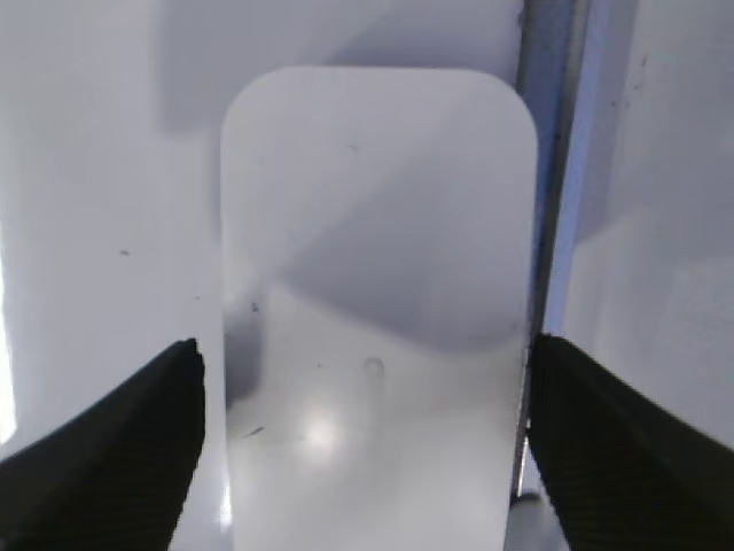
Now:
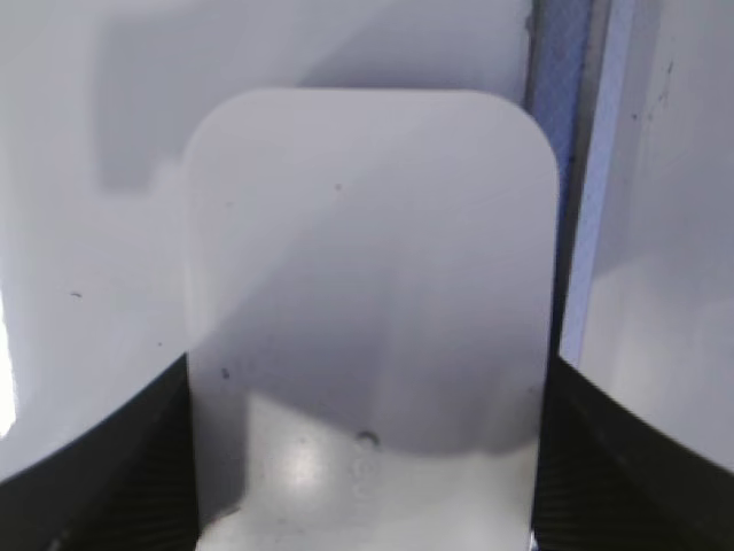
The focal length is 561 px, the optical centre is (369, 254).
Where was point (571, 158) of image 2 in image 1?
[556, 136]
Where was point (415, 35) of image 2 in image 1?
[422, 27]
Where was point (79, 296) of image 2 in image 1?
[123, 251]
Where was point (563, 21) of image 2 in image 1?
[550, 17]
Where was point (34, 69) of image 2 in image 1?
[96, 50]
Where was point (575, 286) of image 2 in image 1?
[559, 251]
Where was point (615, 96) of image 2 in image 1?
[594, 83]
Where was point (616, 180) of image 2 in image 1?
[597, 160]
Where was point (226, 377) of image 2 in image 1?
[255, 310]
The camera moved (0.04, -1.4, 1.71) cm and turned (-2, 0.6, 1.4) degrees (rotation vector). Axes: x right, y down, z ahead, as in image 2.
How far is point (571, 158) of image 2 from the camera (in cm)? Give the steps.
Same point in image 1: (556, 136)
Lens distortion: small
Corrected for the turn = (556, 136) rotated by (2, -0.6, -1.4) degrees = (548, 111)
Shift in y = 111 - 158 = -47 px
Pixels from centre = 111 - 254 = -143 px
Depth = (focal length · move down - pixels from centre · move ahead) / shift = (561 · (-1.4) - (-143) · 1.71) / (-47) = (-785.4 - (-244.53)) / (-47) = -540.87 / (-47) = 11.5 cm
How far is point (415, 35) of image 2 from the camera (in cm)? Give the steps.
Same point in image 1: (422, 27)
Lens distortion: small
Corrected for the turn = (422, 27) rotated by (2, -0.6, -1.4) degrees = (411, 3)
Shift in y = 3 - 35 = -32 px
Pixels from centre = 3 - 254 = -251 px
Depth = (focal length · move down - pixels from centre · move ahead) / shift = (561 · (-1.4) - (-251) · 1.71) / (-32) = (-785.4 - (-429.21)) / (-32) = -356.19 / (-32) = 11.1 cm
